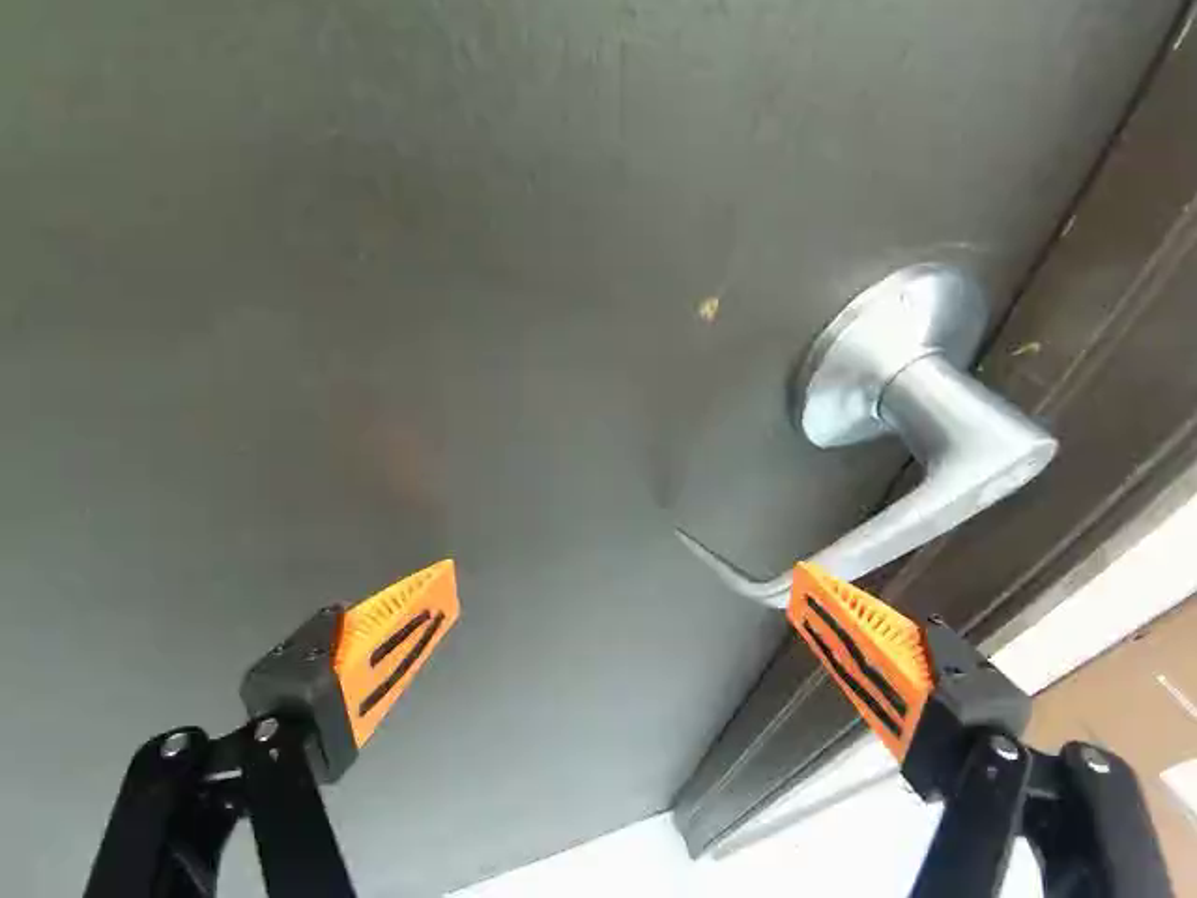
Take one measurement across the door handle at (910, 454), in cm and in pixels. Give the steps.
Actual size ≈ 8.8 cm
Endpoints: (838, 314), (949, 531)
Size in pixels = √((949 − 838)² + (531 − 314)²) = 244 px
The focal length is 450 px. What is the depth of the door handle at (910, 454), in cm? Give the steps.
Depth = focal length × actual size ÷ size in pixels = 450 × 8.8 ÷ 244 = 16.2 cm
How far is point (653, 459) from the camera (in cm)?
19.4
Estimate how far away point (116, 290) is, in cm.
10.1
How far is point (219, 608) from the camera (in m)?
0.175
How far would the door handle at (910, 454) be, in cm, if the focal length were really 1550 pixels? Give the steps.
Depth = focal length × actual size ÷ size in pixels = 1550 × 8.8 ÷ 244 = 55.9 cm
